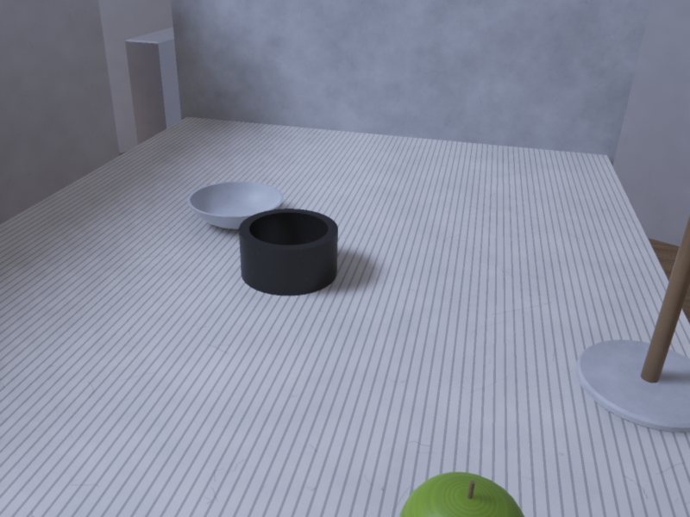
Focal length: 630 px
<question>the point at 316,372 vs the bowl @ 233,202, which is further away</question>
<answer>the bowl @ 233,202</answer>
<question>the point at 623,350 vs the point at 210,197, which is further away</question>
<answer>the point at 210,197</answer>
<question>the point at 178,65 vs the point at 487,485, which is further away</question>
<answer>the point at 178,65</answer>
